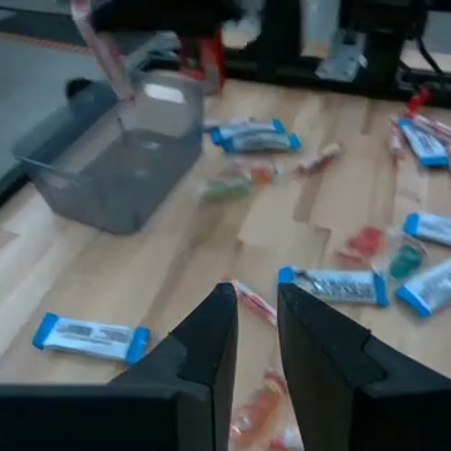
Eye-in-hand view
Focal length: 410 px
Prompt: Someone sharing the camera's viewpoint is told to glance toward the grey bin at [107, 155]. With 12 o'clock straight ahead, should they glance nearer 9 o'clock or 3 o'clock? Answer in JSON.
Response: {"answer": "9 o'clock"}

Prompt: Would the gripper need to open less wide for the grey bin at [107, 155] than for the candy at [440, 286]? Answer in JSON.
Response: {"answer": "no"}

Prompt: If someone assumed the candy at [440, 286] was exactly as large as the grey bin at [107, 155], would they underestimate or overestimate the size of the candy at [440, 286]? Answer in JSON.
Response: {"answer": "overestimate"}

